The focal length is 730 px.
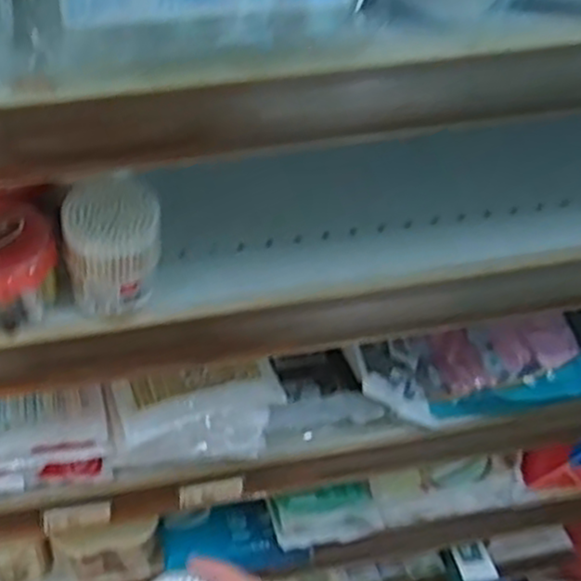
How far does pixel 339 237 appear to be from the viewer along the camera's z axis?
586 millimetres

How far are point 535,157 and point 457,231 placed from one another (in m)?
0.084

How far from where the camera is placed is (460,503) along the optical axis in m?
0.947

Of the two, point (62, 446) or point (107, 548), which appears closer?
point (62, 446)

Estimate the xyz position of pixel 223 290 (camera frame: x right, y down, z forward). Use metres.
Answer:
(-0.053, -0.001, 0.563)

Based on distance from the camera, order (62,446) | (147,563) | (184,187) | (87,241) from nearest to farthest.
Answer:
(87,241), (184,187), (62,446), (147,563)

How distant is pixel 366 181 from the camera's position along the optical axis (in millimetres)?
567

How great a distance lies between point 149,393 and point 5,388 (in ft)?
0.397

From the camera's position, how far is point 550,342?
81.5 centimetres

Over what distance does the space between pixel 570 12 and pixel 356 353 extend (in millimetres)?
364

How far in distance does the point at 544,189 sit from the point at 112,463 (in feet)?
1.419

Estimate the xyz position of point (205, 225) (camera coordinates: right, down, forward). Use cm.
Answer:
(-6.4, -4.9, 54.8)

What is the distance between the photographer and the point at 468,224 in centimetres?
62.5

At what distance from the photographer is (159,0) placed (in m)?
0.323

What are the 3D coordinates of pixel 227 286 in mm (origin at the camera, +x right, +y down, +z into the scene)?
(-49, -4, 564)

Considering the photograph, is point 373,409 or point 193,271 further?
point 373,409

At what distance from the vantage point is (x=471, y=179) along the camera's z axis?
1.974 ft

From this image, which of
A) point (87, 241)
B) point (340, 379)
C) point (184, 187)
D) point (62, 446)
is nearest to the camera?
point (87, 241)

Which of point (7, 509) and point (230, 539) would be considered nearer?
point (7, 509)

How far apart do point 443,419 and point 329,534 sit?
0.219m

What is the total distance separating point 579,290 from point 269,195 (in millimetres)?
288

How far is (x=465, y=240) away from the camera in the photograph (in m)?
0.630

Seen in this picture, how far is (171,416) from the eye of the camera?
628mm
